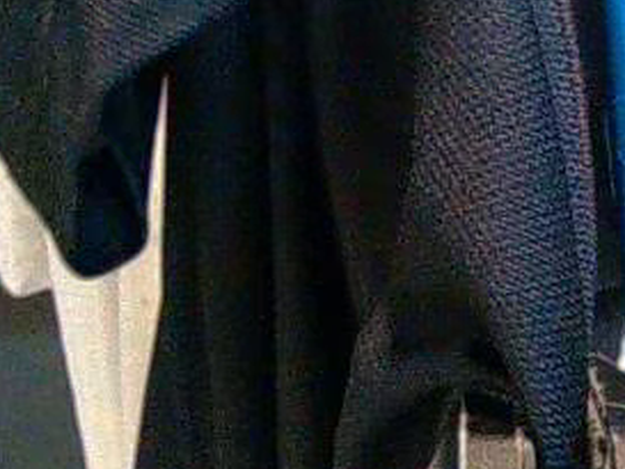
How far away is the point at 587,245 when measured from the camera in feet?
0.28

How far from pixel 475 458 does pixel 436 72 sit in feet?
0.12

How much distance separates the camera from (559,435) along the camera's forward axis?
0.08 metres

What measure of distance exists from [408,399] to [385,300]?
12 millimetres

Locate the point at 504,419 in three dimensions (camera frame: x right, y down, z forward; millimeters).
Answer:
(18, 17, 85)

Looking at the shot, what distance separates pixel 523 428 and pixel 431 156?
0.03m

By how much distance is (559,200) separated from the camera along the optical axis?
86 mm

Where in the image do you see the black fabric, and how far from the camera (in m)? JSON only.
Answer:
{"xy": [426, 152], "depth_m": 0.090}

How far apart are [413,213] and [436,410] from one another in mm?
26

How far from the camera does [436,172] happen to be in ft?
0.29

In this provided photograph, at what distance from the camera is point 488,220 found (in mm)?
86

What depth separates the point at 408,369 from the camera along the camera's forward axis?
0.10 metres

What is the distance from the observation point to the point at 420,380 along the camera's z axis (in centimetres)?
10.0

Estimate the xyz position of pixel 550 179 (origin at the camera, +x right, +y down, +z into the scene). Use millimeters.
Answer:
(23, -5, 86)

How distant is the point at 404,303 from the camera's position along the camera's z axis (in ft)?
0.32
